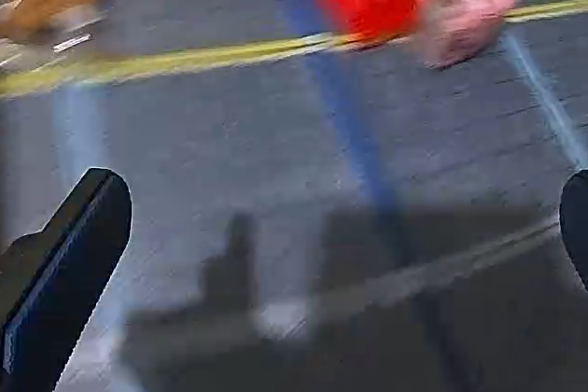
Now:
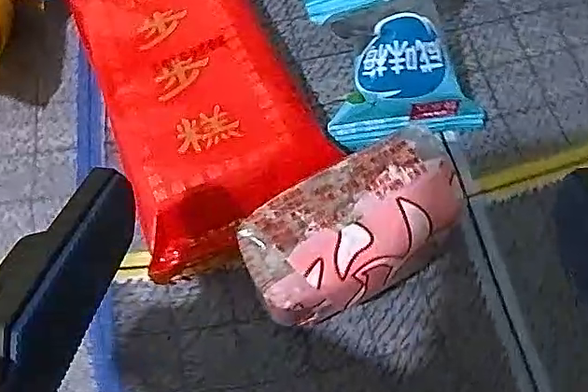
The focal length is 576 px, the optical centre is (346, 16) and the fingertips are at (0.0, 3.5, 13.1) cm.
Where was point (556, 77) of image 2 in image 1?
out of view
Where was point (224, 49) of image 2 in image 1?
out of view
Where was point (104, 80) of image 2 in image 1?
out of view
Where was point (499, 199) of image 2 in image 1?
[517, 21]
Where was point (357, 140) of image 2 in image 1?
out of view
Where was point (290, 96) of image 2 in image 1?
out of view
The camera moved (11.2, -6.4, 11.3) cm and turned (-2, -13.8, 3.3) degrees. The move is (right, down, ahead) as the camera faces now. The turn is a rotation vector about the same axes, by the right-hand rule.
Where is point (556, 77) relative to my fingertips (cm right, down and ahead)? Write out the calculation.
Same point in image 1: out of view, so can't triangulate
Depth by eye ≈ 17.6 cm
Right of the camera ≈ 6.8 cm
Down from the camera ≈ 2.0 cm
Offset = (right, down, depth) - fingertips = (6.8, 2.0, 17.6) - (0.0, 3.5, 13.1) = (6.8, -1.5, 4.5) cm
Between the fingers? no
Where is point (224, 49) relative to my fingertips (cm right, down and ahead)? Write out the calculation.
Same point in image 1: out of view, so can't triangulate
Depth by eye ≈ 16.4 cm
Right of the camera = (x - centre x) · depth / focal length = (224 - 346) · 16.4 / 576 = -3.5 cm
Down from the camera = (y - centre y) · depth / focal length = (49 - 16) · 16.4 / 576 = 0.9 cm
Offset = (right, down, depth) - fingertips = (-3.5, 0.9, 16.4) - (0.0, 3.5, 13.1) = (-3.5, -2.6, 3.3) cm
Between the fingers? no
